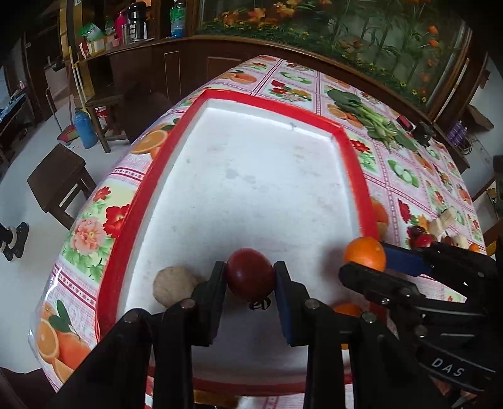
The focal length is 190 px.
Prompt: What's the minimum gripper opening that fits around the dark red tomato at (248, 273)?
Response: about 28 mm

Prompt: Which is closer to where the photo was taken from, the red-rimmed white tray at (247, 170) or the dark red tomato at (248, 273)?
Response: the dark red tomato

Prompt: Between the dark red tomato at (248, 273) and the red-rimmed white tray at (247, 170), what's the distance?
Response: about 115 mm

